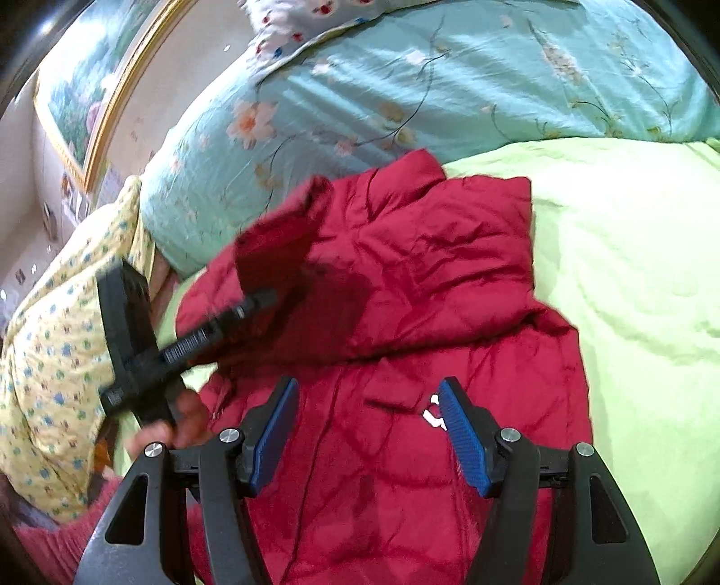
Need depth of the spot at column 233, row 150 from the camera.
Around 0.418 meters.
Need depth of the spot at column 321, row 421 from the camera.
Around 0.241 meters.
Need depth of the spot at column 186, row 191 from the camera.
Around 0.502 meters.
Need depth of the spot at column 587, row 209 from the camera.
Around 0.223 meters.
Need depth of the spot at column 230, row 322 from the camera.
Around 0.187 meters.
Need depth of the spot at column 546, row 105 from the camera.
Around 0.267 meters.
